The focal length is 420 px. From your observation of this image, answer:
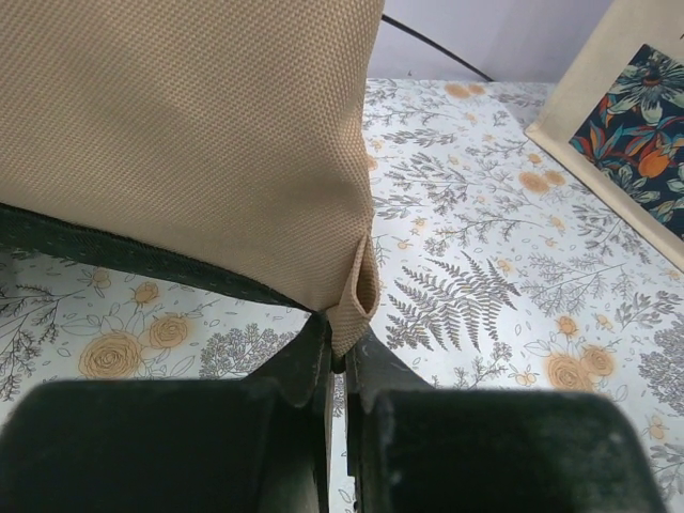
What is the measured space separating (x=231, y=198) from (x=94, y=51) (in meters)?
0.047

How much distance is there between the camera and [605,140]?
1.719ft

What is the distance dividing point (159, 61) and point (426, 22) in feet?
1.869

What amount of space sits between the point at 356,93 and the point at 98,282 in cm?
29.8

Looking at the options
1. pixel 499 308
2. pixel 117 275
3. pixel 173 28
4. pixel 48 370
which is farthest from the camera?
pixel 499 308

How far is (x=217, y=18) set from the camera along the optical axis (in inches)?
3.77

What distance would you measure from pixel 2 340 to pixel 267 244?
0.876 feet

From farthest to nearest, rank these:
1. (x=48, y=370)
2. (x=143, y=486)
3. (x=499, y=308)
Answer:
(x=499, y=308)
(x=48, y=370)
(x=143, y=486)

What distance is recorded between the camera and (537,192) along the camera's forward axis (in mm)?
513

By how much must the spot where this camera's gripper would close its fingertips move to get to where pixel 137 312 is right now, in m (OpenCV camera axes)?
(-0.154, 0.020, 0.164)

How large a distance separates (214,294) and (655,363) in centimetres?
40.7

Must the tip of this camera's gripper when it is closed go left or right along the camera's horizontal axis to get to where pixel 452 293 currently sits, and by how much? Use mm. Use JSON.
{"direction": "right", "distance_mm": 103}

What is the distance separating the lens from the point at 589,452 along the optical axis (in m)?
0.031

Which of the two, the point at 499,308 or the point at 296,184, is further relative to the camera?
the point at 499,308

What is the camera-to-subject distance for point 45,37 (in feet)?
0.310

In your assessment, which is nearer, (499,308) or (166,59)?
(166,59)

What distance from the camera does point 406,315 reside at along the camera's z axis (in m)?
0.362

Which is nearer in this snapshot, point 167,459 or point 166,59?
point 167,459

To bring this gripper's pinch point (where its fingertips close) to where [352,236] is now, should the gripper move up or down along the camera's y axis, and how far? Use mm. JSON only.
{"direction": "up", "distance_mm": 26}

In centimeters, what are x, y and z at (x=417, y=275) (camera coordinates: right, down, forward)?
(7.0, 1.4, 39.3)

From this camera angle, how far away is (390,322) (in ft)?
1.165

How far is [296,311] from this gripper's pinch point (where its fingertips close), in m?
0.198

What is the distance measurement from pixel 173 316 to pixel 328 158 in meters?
0.255

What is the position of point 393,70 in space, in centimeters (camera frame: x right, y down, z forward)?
(7.4, -28.2, 61.3)

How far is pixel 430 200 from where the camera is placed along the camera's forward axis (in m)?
0.463

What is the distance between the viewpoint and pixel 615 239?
0.489m

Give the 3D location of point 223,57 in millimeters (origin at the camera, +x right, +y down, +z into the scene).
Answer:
(-29, -49, 100)
